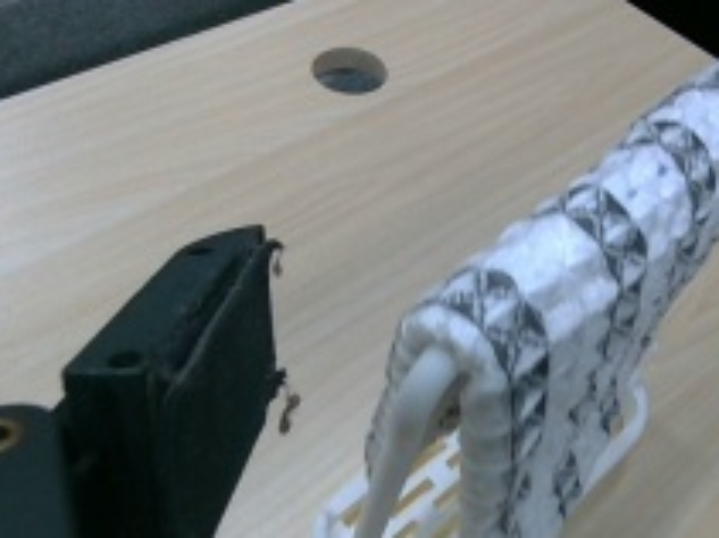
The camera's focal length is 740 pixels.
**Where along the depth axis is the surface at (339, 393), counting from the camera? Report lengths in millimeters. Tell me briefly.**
About 340 mm from the camera.

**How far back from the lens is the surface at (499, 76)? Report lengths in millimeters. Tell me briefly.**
That's 490 mm.

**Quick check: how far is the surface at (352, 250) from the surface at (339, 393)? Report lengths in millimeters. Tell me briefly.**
Approximately 83 mm.

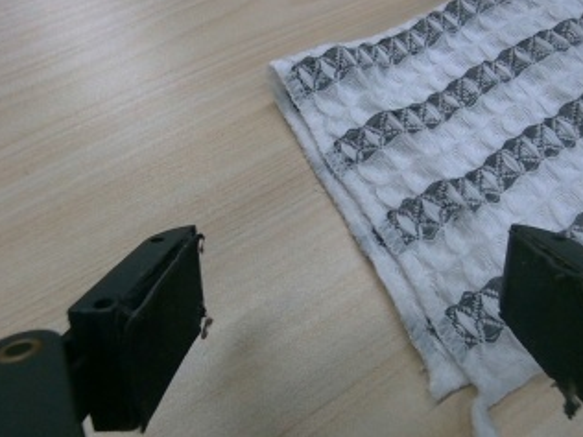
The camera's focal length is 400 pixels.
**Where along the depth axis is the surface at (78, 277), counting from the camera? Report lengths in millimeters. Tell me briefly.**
About 135 mm from the camera.

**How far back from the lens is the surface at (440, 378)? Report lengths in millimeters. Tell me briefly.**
That's 109 mm.

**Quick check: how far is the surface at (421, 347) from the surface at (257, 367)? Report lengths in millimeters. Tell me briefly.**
Approximately 48 mm.

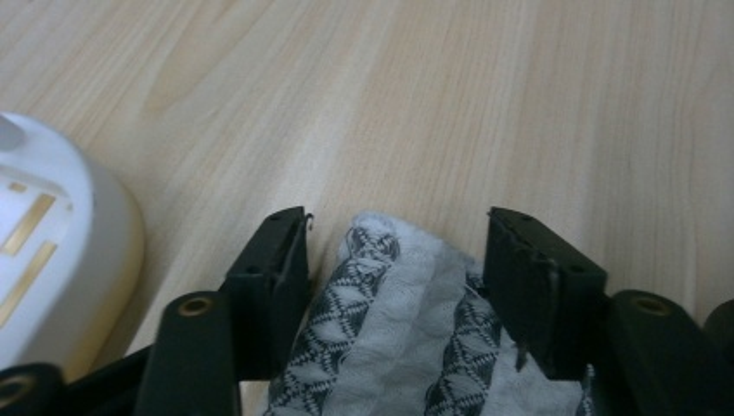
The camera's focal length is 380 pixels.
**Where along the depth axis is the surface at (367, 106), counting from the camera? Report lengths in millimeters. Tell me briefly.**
About 130 mm from the camera.

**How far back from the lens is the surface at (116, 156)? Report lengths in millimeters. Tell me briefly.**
That's 118 mm.

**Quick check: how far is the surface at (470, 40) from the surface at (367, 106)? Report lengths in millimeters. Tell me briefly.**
Approximately 50 mm.

